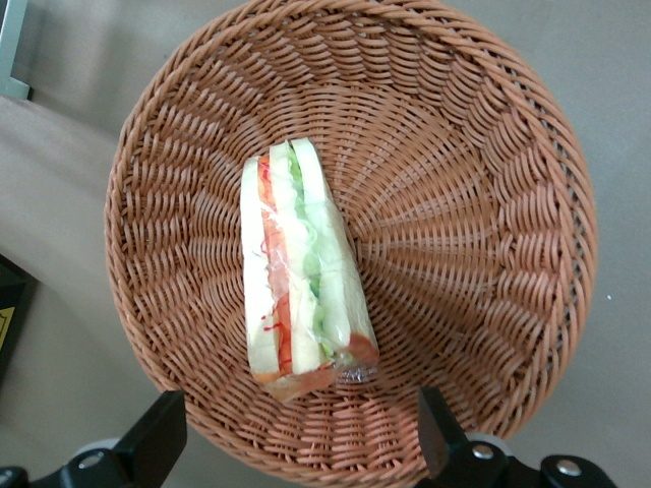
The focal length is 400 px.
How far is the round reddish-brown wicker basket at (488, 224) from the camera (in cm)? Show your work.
True size ~ 29.2 cm
Edge pixels: (106, 243), (596, 243)
Size in the image = 596 - 106 = 490 px
Depth = focal length * true size / size in the image = 400 * 29.2 / 490 = 23.8 cm
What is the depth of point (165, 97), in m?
0.245
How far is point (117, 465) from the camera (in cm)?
10.0
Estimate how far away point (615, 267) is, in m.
0.242
